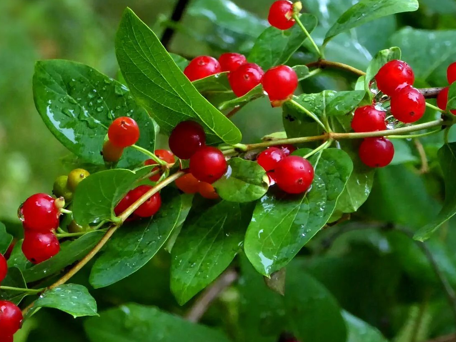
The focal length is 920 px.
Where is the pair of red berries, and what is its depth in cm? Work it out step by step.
Location: (40, 227)
Opposite edges: (39, 262), (40, 193)
Span in the image = √((40 - 39)² + (262 - 193)²) = 69 px
Physical span ≈ 1.4 cm
Distance = focal length · physical span / span in the image = 920 · 1.4 / 69 = 18.7 cm
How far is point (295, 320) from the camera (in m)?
0.278
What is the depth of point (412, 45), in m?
0.256
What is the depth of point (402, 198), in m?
0.277
